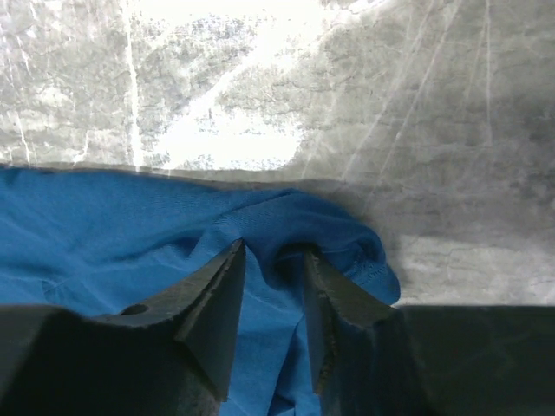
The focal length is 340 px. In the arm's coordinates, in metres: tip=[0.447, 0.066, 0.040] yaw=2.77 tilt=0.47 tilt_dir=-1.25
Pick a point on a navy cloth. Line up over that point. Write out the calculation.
Navy cloth: pixel (93, 242)
Where the gripper would land: (272, 248)
Error right in the picture ≈ -0.119 m
Error up in the picture ≈ -0.029 m
Picture right, in the arm's axes = (cos(yaw), sin(yaw)) = (cos(2.77), sin(2.77)) = (-0.932, 0.363)
Picture up, in the arm's axes = (-sin(yaw), cos(yaw)) = (-0.363, -0.932)
Move = error right · picture right + error up · picture up = -0.119 · (-0.932, 0.363) + (-0.029) · (-0.363, -0.932) = (0.121, -0.016) m
Target = tip + move = (0.447, 0.066) + (0.121, -0.016) = (0.568, 0.050) m
Length of the move = √(0.121² + (-0.016)²) = 0.122 m
Already lined up (within 0.02 m)? 0.122 ≥ 0.02, so no
